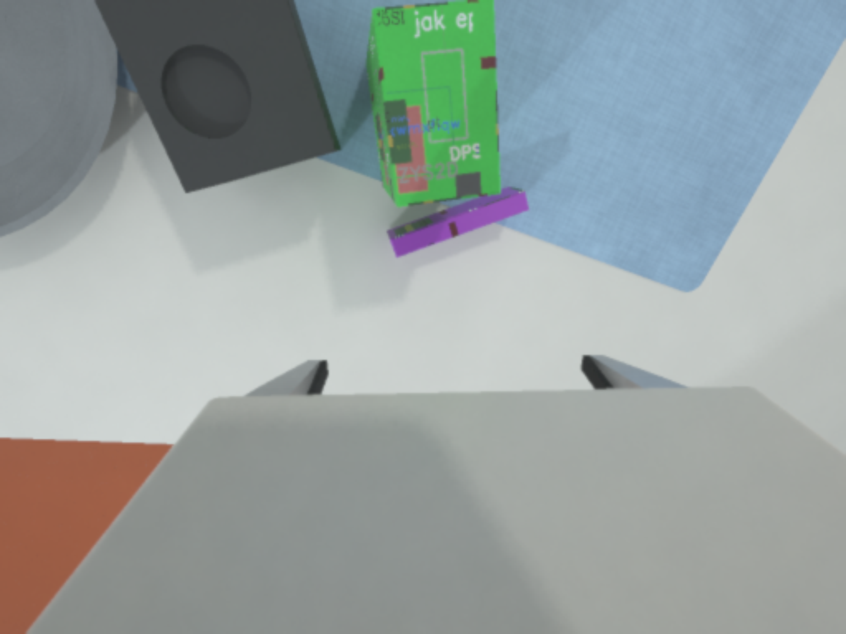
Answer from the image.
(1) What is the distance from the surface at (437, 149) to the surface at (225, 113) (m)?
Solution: 0.07
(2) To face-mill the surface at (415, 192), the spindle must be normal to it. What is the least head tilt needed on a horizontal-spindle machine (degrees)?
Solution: 90
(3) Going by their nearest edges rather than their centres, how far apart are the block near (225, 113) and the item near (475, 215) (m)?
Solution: 0.04
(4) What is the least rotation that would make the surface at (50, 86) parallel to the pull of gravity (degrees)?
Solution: 90
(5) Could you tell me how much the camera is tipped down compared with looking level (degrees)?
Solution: 67
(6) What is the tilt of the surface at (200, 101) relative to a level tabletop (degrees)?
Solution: 0
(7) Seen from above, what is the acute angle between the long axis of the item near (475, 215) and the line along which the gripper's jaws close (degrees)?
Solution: 17
